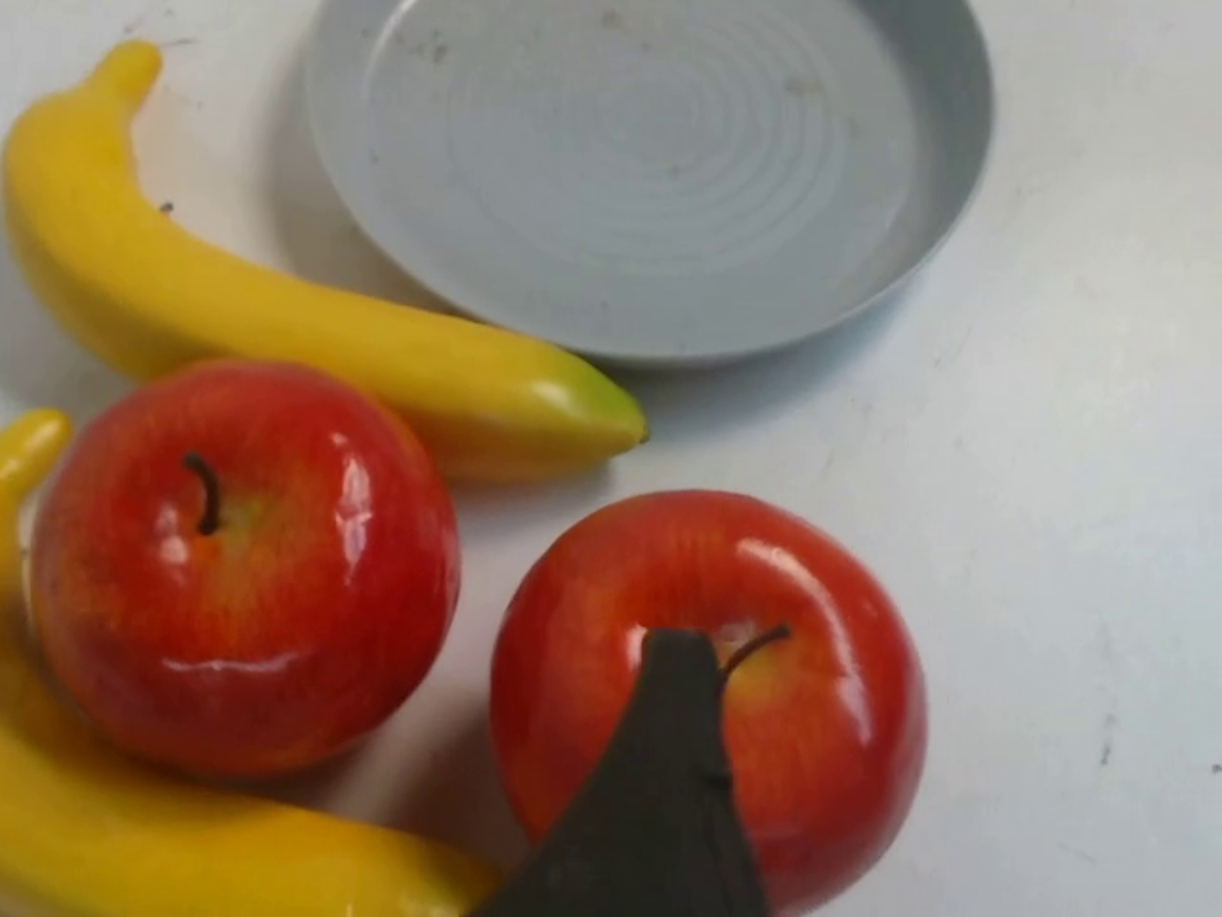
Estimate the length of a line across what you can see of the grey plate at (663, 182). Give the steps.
Real size ≈ 17.2 cm
Opposite edges: (335, 182), (976, 182)
Size in pixels = 976 - 335 = 641 px
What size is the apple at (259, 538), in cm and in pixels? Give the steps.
Real size ≈ 7.7 cm
Opposite edges: (149, 759), (338, 381)
Size in pixels = √((338 - 149)² + (759 - 381)²) = 423 px
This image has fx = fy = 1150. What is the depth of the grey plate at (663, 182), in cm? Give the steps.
Depth = focal length · real size / size in pixels = 1150 · 17.2 / 641 = 30.9 cm
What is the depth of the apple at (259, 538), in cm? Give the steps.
Depth = focal length · real size / size in pixels = 1150 · 7.7 / 423 = 20.9 cm
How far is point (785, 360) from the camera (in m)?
0.305
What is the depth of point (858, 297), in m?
0.310
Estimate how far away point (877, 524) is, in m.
0.284
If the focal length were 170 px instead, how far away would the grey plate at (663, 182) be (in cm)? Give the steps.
Depth = focal length · real size / size in pixels = 170 · 17.2 / 641 = 4.6 cm
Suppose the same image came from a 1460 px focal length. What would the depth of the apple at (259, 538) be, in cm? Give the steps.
Depth = focal length · real size / size in pixels = 1460 · 7.7 / 423 = 26.6 cm
